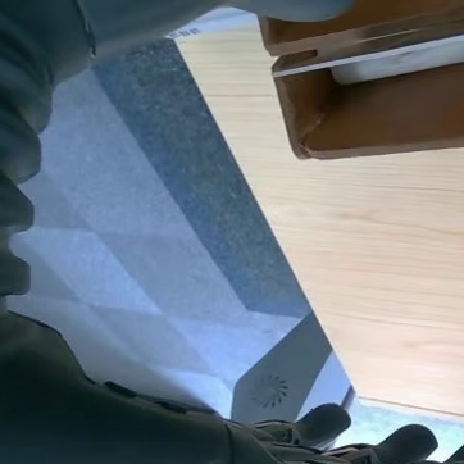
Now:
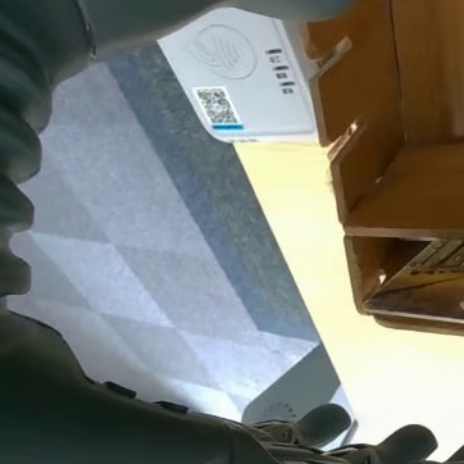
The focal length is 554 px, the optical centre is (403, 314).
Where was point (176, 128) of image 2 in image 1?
[148, 104]
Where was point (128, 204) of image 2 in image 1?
[107, 188]
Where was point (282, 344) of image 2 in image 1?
[273, 323]
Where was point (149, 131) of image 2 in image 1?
[121, 109]
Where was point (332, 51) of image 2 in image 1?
out of view
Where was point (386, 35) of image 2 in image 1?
out of view
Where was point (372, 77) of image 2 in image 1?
out of view
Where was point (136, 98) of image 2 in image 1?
[105, 74]
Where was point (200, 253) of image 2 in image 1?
[183, 234]
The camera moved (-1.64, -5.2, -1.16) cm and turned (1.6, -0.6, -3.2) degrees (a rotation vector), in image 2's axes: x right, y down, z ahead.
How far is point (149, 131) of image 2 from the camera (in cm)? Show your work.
Same point in image 1: (121, 109)
Lens distortion: small
Corrected for the turn = (121, 109) rotated by (-1.6, 0.6, 3.2) degrees = (142, 112)
Shift in y = 112 - 131 = -19 px
Pixels from centre = 112 - 314 = -202 px
Depth = (focal length * move down - pixels from centre * move ahead) / shift = (554 * (-5.2) - (-202) * (-1.16)) / (-19) = (-2880.8 - 234.32) / (-19) = -3115.12 / (-19) = 164.0 cm
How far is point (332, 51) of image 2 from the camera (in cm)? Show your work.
Same point in image 1: out of view, so can't triangulate
Estimated depth ≈ 18.2 cm
